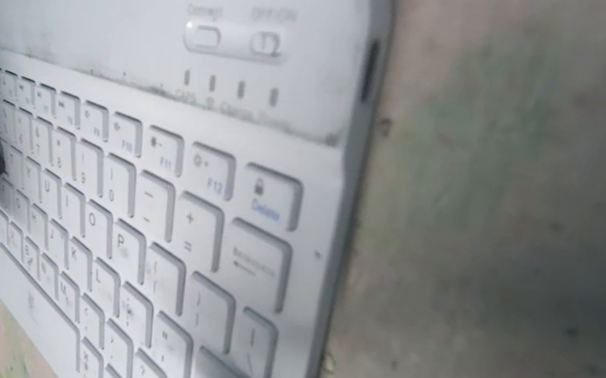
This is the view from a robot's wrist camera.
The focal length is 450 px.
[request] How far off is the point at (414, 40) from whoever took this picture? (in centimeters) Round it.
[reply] I'd estimate 7 cm.
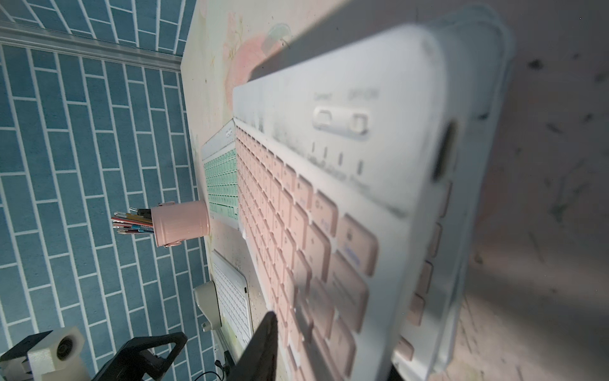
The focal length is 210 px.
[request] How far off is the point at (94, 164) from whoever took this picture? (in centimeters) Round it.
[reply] I'd estimate 54 cm.
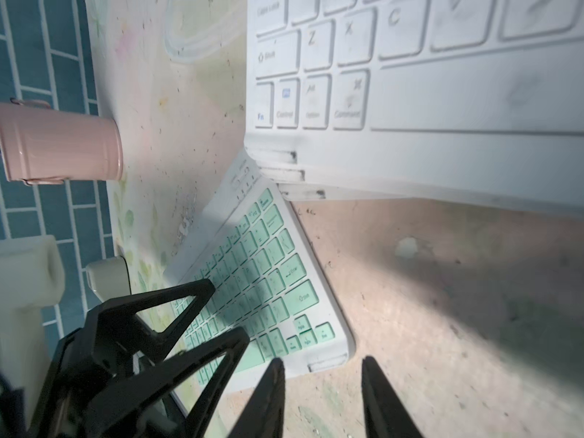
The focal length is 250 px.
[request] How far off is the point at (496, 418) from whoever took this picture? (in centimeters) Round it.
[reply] I'd estimate 9 cm.
